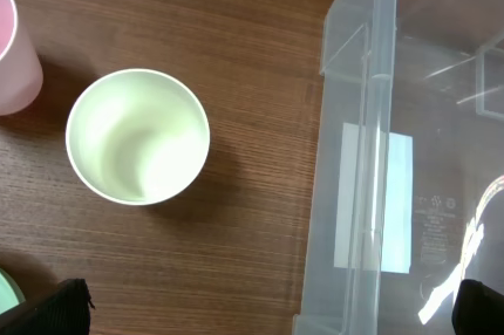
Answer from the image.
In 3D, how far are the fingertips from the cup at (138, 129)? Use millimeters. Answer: 225 mm.
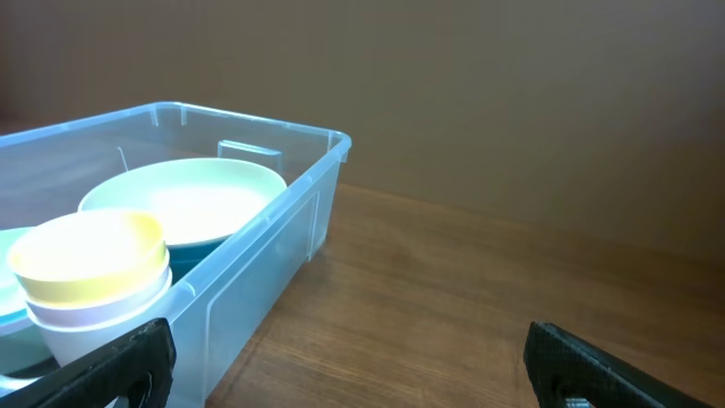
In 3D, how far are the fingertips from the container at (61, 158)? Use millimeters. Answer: 404 mm.
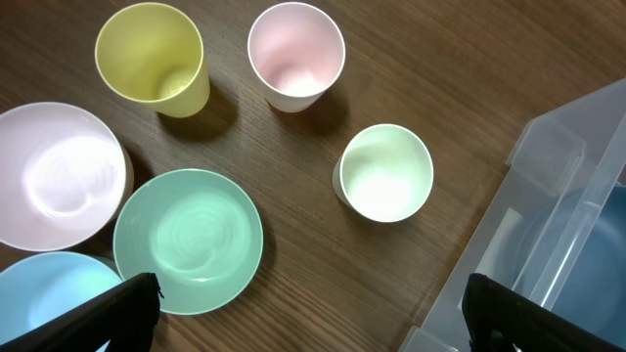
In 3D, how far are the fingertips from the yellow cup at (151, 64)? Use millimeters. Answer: 282 mm.
